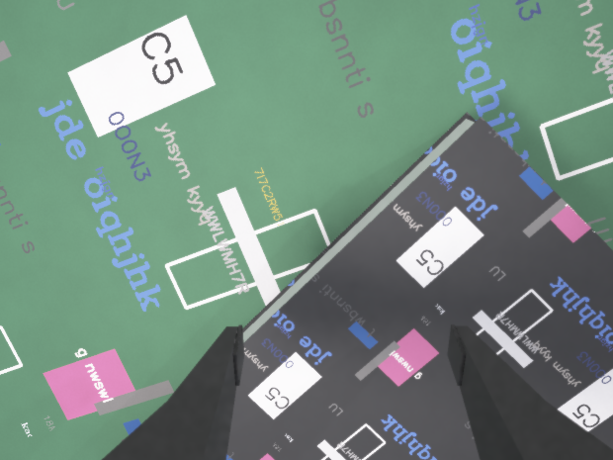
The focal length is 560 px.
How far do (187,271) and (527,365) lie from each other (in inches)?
5.63

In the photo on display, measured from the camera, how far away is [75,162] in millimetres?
242

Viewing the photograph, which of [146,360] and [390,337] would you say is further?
[146,360]

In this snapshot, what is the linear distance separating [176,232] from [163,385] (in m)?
0.076

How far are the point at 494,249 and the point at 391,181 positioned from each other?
0.053 metres

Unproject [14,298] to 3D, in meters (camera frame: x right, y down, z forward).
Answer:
(-0.139, 0.032, 0.263)

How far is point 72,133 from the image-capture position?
0.782 feet

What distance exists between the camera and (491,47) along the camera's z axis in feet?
0.678

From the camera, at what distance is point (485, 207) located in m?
0.187

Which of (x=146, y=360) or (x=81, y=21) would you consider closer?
(x=81, y=21)

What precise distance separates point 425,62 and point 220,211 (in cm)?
10.2

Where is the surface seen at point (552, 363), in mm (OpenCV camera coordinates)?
(86, 47, 197)

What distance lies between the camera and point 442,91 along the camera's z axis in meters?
0.213

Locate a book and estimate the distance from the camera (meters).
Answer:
(493, 278), 0.192 meters

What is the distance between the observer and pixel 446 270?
0.194 meters

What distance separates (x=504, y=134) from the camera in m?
0.214

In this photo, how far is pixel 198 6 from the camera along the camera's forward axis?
218mm

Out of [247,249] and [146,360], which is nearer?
[247,249]
